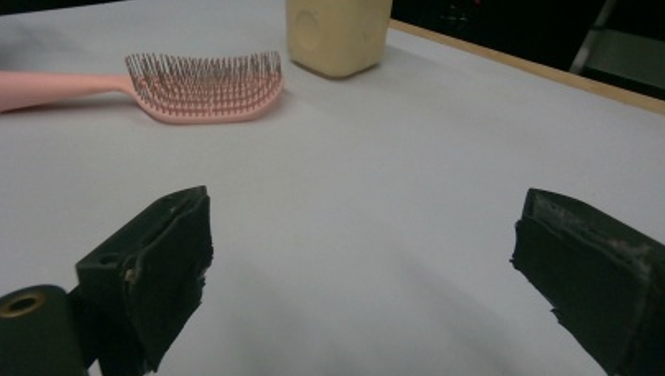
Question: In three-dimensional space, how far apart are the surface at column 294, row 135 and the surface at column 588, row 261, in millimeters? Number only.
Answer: 222

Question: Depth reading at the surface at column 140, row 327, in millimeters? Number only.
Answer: 61

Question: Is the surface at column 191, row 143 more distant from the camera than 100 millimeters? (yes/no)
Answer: yes

